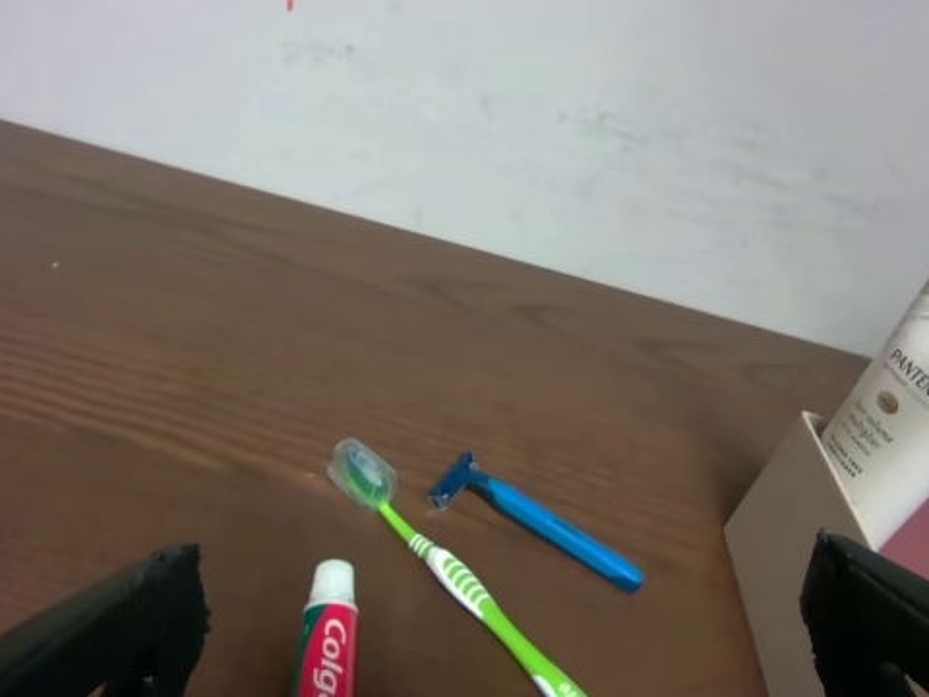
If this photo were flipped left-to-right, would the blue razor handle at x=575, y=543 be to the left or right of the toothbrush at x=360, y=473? left
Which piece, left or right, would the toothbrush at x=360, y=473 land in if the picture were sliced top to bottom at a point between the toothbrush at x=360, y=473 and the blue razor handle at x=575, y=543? left
